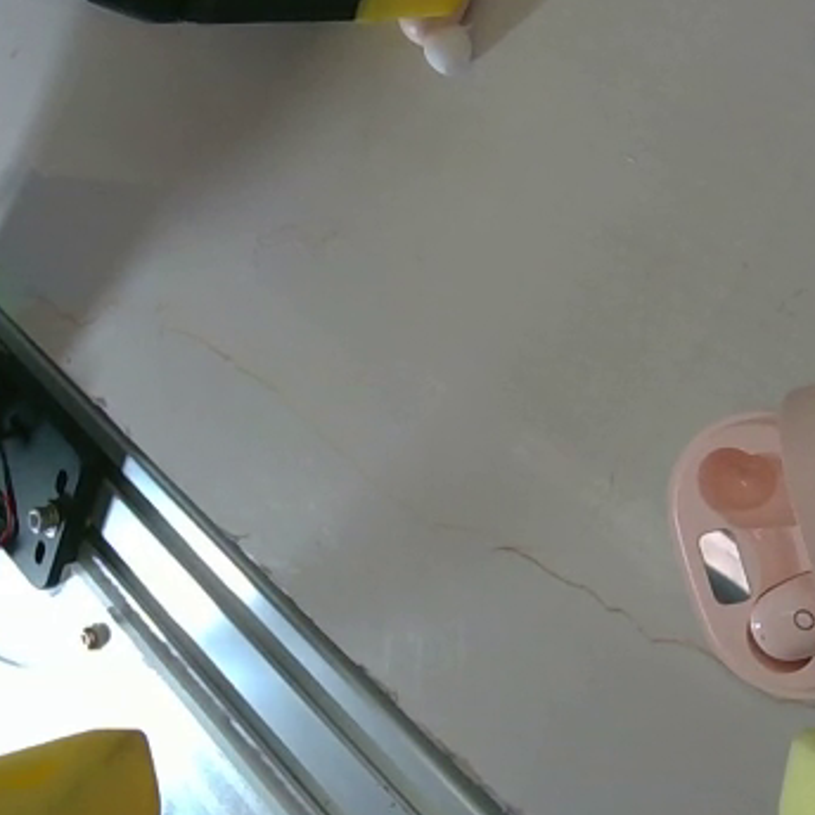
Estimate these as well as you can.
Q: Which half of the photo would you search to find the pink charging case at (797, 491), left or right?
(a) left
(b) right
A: b
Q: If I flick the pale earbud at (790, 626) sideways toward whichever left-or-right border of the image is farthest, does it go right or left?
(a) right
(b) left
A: b
